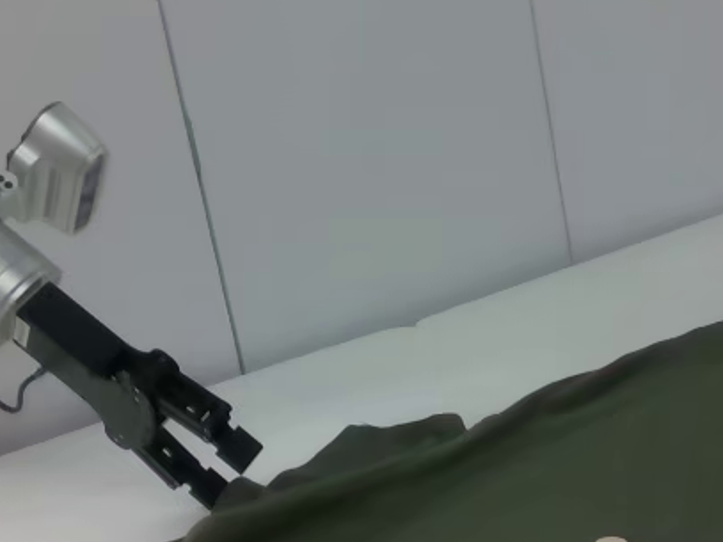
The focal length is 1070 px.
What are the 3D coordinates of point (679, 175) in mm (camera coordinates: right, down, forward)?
(360, -109, 1234)

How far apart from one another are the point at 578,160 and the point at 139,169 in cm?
48.7

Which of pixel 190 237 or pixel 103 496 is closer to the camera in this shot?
pixel 103 496

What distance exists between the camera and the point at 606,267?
109.8 cm

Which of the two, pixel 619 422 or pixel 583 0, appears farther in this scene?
pixel 583 0

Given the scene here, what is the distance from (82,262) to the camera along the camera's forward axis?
0.91 meters

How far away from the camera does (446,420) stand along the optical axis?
2.317 ft

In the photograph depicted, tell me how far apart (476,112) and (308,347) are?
300mm

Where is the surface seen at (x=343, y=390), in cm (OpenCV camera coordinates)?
(-1.4, 9.4, 84.6)

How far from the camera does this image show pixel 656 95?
3.972 ft

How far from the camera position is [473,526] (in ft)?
1.77

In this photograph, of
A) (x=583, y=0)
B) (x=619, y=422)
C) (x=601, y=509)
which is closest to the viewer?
(x=601, y=509)

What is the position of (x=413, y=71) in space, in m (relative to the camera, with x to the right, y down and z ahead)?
(0.050, -0.195, 1.059)

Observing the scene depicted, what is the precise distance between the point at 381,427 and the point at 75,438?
28.8 centimetres

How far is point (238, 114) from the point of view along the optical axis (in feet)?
3.20

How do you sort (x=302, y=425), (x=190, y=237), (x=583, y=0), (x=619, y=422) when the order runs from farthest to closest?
1. (x=583, y=0)
2. (x=190, y=237)
3. (x=302, y=425)
4. (x=619, y=422)

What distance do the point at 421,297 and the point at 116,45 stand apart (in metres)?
0.38

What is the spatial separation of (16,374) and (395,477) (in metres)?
0.42

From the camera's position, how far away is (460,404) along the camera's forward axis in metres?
0.75

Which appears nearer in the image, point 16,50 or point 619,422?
point 619,422

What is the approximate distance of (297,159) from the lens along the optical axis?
1004mm

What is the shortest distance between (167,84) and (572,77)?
45.1 cm

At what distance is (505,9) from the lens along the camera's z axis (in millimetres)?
1108
